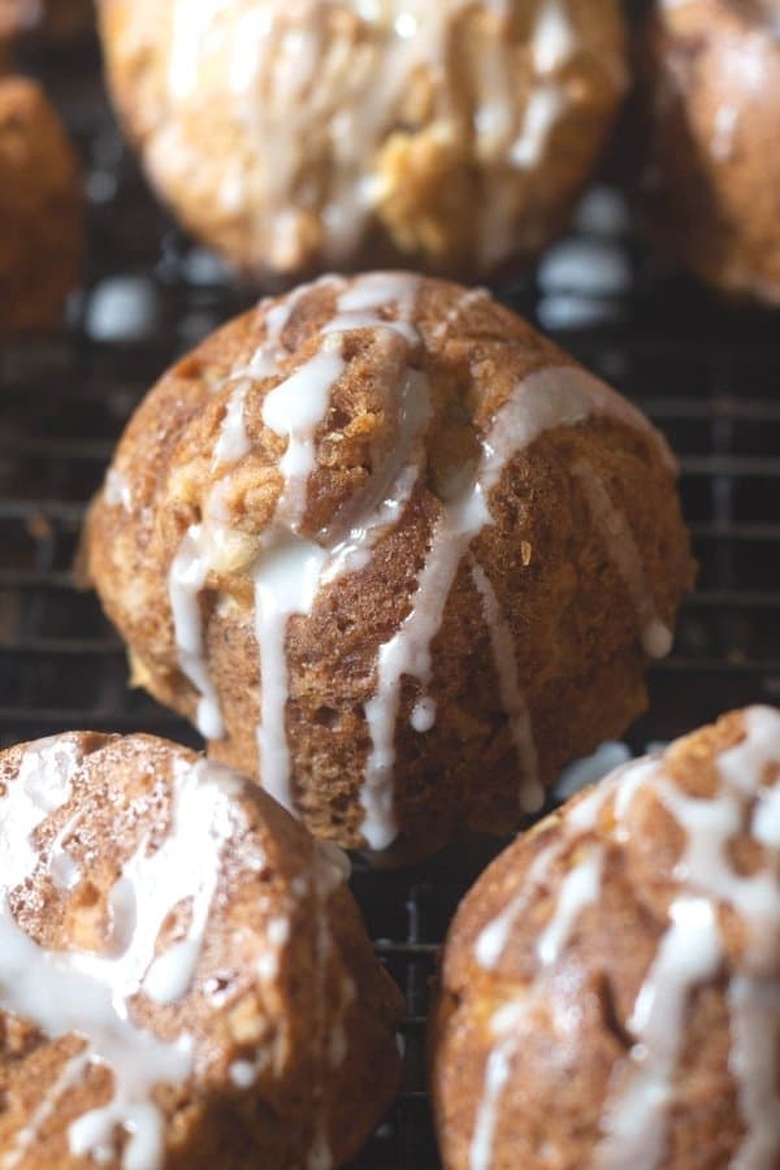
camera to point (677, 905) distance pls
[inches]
~9.6 inches
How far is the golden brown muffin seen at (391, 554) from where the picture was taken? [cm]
~27.6 centimetres
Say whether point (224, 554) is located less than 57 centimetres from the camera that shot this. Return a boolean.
true
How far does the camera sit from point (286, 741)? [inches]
~11.3 inches
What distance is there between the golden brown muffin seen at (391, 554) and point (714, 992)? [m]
~0.066 metres
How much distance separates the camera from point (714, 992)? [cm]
~24.1 centimetres
